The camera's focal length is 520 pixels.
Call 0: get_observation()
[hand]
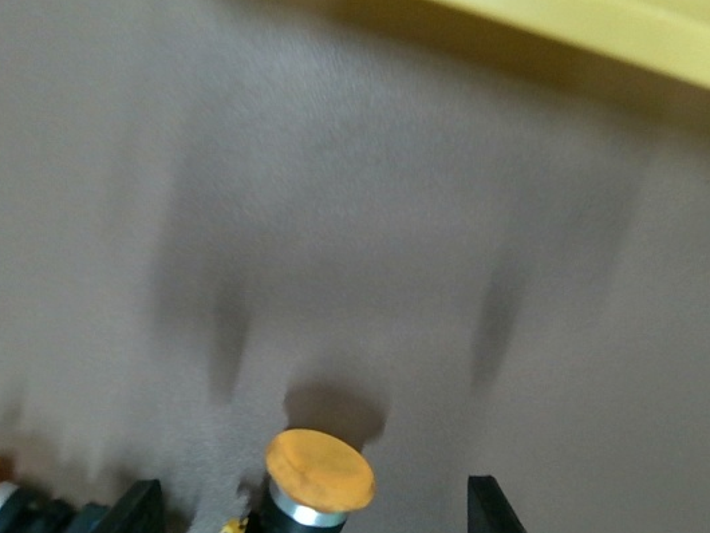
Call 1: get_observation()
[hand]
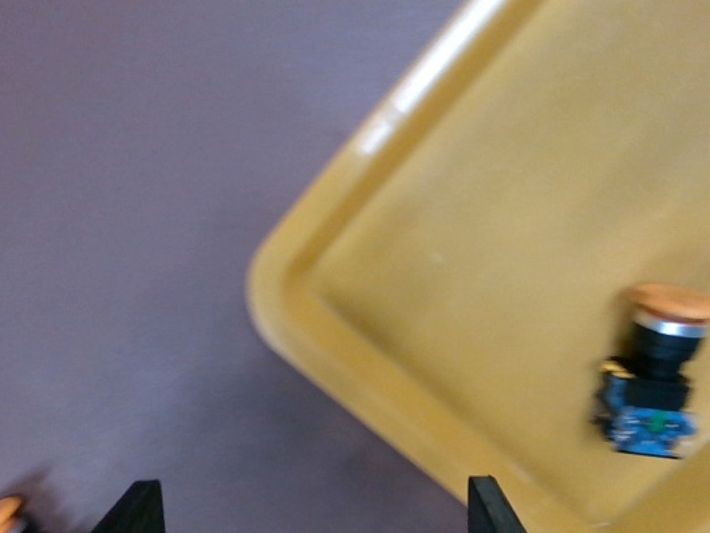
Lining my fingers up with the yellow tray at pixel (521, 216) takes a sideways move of 9.4 cm to the right.
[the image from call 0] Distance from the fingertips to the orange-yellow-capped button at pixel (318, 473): 0.4 cm.
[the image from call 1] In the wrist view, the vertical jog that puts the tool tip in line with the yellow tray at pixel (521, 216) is 8.9 cm up.
